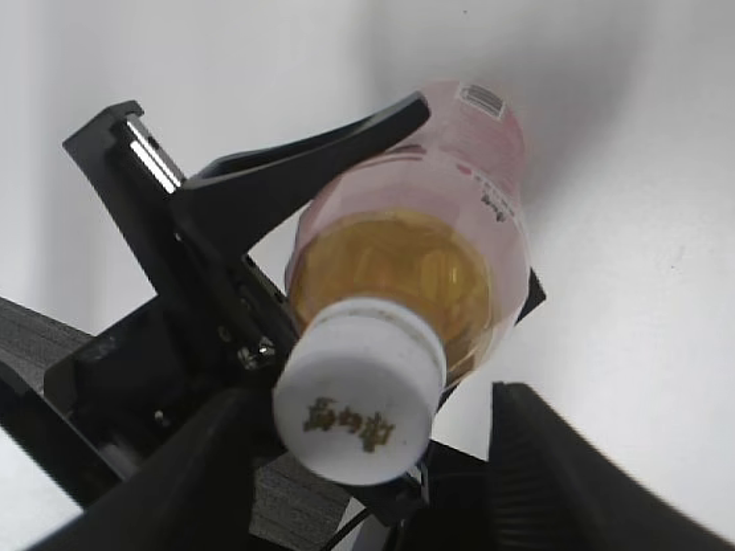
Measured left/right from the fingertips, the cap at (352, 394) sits 3mm left.
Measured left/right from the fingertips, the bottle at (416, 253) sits 10mm right.
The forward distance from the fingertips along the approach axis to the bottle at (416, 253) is 22mm.
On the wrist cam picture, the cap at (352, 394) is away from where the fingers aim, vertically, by 15mm up.
